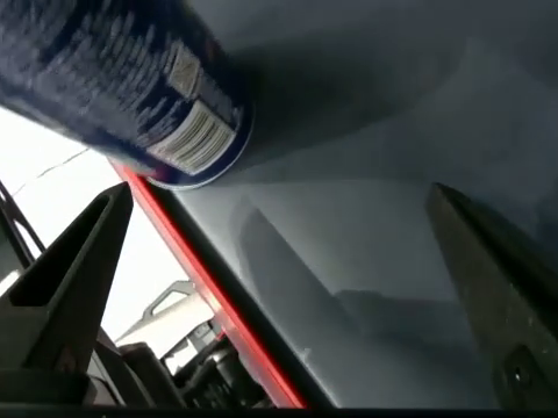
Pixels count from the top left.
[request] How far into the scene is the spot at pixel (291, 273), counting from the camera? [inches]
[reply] 5.8 inches.
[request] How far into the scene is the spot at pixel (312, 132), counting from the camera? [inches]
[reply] 6.2 inches.
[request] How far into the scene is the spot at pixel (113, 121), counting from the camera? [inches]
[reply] 4.1 inches.
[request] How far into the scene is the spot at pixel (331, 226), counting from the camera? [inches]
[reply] 5.8 inches.
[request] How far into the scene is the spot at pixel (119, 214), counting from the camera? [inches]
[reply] 4.4 inches.
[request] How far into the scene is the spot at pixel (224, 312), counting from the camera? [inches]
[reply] 6.1 inches.
